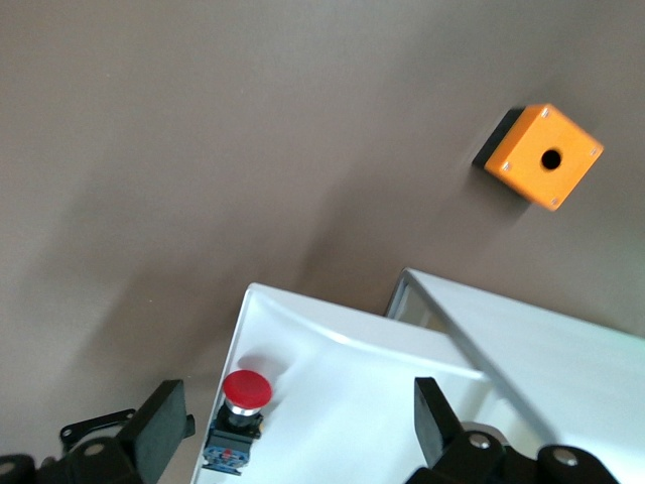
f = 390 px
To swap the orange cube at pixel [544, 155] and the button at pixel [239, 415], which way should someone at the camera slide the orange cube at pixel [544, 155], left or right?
left
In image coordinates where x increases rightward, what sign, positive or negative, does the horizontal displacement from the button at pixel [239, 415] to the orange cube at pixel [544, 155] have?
positive
